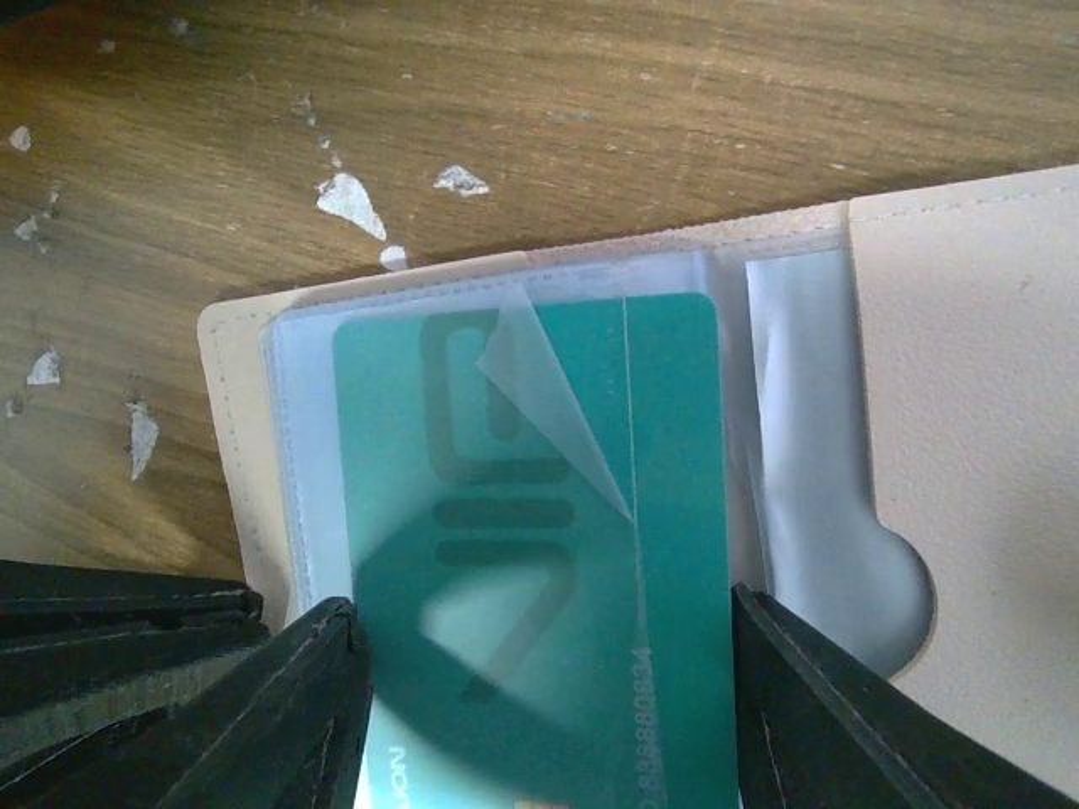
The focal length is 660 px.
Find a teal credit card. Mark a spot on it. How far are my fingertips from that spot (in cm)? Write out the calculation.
Where the fingertips would meet: pixel (545, 633), depth: about 9.6 cm
Teal credit card: pixel (533, 450), depth: about 8.9 cm
Forward = object depth - fingertip depth = 8.9 - 9.6 = -0.7 cm
Right of the fingertips: about -0.2 cm
Down from the fingertips: about -2.7 cm
Distance = sqrt(forward^2 + right^2 + down^2) = sqrt((-0.7)^2 + (-0.2)^2 + (-2.7)^2) = 2.8 cm
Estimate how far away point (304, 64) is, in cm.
10.5
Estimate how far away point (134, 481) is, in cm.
12.2
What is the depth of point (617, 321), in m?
0.09
